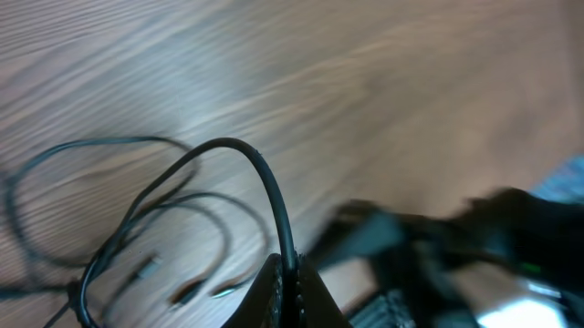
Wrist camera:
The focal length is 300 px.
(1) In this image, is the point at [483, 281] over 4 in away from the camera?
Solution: Yes
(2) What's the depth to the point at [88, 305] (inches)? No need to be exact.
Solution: Depth: 13 in.
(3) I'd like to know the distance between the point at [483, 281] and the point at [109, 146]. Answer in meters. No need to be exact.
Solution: 0.36 m or so.
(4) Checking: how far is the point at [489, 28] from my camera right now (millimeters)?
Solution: That's 542 mm.
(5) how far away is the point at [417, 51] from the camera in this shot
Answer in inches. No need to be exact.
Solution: Approximately 19 in.
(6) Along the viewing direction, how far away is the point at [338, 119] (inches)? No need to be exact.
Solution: It's roughly 17 in from the lens.
